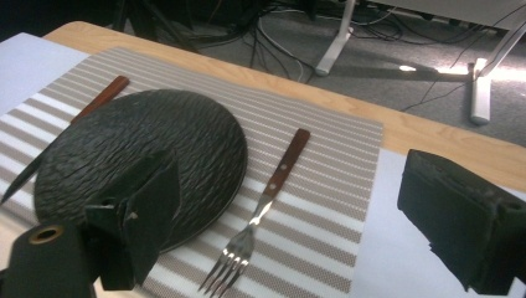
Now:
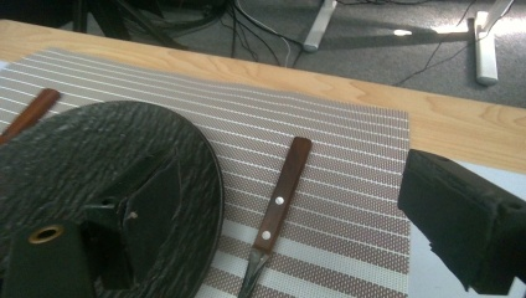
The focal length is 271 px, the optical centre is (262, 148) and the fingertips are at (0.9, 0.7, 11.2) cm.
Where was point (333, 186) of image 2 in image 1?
[321, 165]
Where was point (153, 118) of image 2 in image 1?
[200, 104]
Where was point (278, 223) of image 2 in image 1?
[281, 182]
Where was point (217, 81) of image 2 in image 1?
[244, 85]
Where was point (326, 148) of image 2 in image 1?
[320, 139]
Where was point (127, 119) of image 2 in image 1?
[181, 103]
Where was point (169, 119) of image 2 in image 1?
[212, 106]
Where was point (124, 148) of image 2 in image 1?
[178, 122]
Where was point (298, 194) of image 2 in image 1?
[296, 166]
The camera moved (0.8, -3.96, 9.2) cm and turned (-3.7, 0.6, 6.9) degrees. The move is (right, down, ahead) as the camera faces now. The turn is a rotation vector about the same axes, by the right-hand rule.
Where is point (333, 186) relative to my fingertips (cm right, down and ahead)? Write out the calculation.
In image 1: (321, 165)
Lens distortion: small
Corrected for the turn = (321, 165) rotated by (3.7, -0.6, -6.9) degrees = (319, 140)
Parallax in y = 140 − 186 = -46 px
Pixels from centre = 140 − 148 = -8 px
Depth = (focal length × move down − pixels from centre × move ahead) ÷ parallax = (271 × (-3.96) − (-8) × 9.2) ÷ (-46) = (-1073.16 − (-73.6)) ÷ (-46) = -999.56 ÷ (-46) = 21.7 cm
Right of the camera = (x − centre x) × depth ÷ focal length = (333 − 262) × 21.7 ÷ 271 = 5.7 cm
Down from the camera = (y − centre y) × depth ÷ focal length = (186 − 148) × 21.7 ÷ 271 = 3.0 cm
From the fingertips = (right, down, depth) − fingertips = (5.7, 3.0, 21.7) − (0.9, 0.7, 11.2) = (4.8, 2.3, 10.5) cm
Between the fingers? no
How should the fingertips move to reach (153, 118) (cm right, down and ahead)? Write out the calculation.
In image 1: (200, 104)
Lens distortion: small
Corrected for the turn = (200, 104) rotated by (3.7, -0.6, -6.9) degrees = (190, 94)
Parallax in x = 190 − 153 = 37 px
Pixels from centre = 190 − 262 = -72 px
Depth = (focal length × move right − pixels from centre × move ahead) ÷ parallax = (271 × 0.8 − (-72) × 9.2) ÷ 37 = (216.8 − (-662.4)) ÷ 37 = 879.2 ÷ 37 = 23.8 cm
Right of the camera = (x − centre x) × depth ÷ focal length = (153 − 262) × 23.8 ÷ 271 = -9.6 cm
Down from the camera = (y − centre y) × depth ÷ focal length = (118 − 148) × 23.8 ÷ 271 = -2.6 cm
From the fingertips = (right, down, depth) − fingertips = (-9.6, -2.6, 23.8) − (0.9, 0.7, 11.2) = (-10.5, -3.3, 12.6) cm
Between the fingers? no
